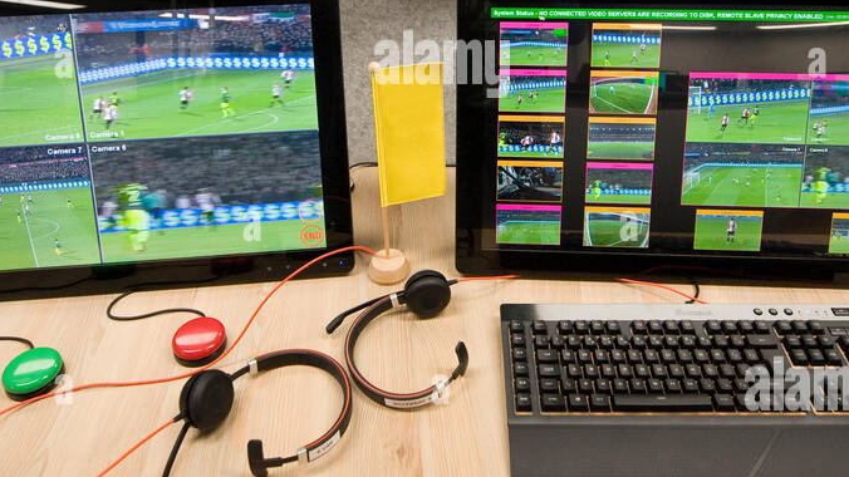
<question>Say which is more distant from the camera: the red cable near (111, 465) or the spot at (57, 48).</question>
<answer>the spot at (57, 48)</answer>
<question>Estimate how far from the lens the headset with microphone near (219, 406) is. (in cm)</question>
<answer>about 87.8 cm</answer>
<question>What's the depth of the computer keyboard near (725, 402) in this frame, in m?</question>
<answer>about 0.885 m</answer>
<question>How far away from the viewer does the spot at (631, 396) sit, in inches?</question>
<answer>about 35.0 in</answer>
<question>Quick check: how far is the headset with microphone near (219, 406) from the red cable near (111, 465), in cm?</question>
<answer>about 10.5 cm</answer>
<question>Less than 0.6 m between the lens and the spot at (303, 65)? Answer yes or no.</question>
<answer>no</answer>
